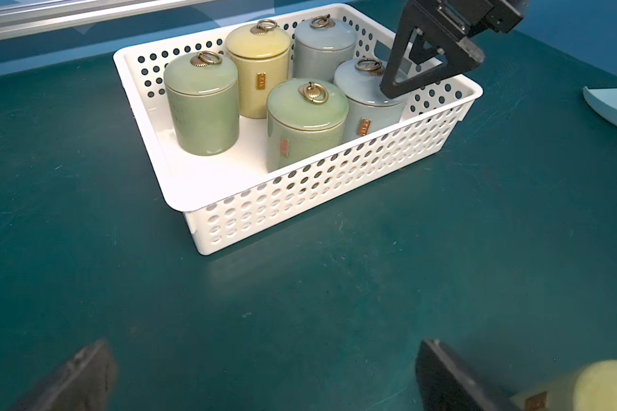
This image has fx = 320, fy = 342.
To list the green back canister at 202,111 after the pale blue back canister at 325,49 when naming things across the image from one edge to the other, which edge, left or right, do you begin at?
right
If you rotated this photo by 180 degrees, would the green back canister at 202,111 be the lower of the two, compared with the pale blue back canister at 325,49?
no
One person says the pale blue back canister at 325,49 is left of the green back canister at 202,111 in the camera view; another says right. Which word did the mistaken person use: right or left?
left
